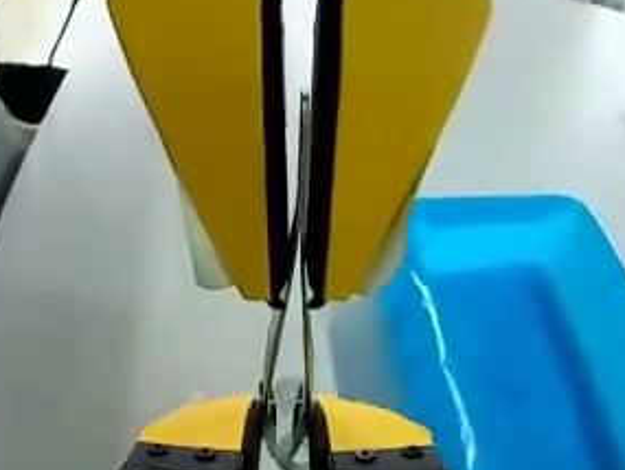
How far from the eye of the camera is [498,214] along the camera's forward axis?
8.64 inches

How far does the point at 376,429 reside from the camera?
0.093 metres

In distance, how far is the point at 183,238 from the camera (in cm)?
24.8

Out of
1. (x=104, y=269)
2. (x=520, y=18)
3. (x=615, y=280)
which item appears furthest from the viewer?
(x=520, y=18)

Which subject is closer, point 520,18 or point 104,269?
point 104,269

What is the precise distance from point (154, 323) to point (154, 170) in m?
0.113

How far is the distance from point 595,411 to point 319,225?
0.215 metres

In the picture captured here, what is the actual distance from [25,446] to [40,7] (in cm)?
280.0

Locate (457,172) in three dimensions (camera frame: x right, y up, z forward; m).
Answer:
(0.102, 0.043, 0.315)

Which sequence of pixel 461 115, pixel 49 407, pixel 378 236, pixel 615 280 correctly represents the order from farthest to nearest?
pixel 461 115, pixel 615 280, pixel 49 407, pixel 378 236

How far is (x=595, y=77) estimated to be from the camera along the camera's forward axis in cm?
47.9

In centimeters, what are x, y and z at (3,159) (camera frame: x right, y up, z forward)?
(-21.3, 4.8, 26.6)

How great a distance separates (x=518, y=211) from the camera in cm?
22.1

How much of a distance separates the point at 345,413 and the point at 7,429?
16.0 cm

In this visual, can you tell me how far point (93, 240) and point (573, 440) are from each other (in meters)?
0.272

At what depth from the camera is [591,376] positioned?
8.05 inches

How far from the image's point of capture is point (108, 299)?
215mm

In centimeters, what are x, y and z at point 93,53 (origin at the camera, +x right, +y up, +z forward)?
(-20.6, 16.7, 37.8)

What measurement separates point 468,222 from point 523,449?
113 mm

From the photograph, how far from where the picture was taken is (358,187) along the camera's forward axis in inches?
2.33

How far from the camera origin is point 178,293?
0.225 metres

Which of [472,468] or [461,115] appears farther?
[461,115]

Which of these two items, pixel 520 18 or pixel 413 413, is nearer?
pixel 413 413
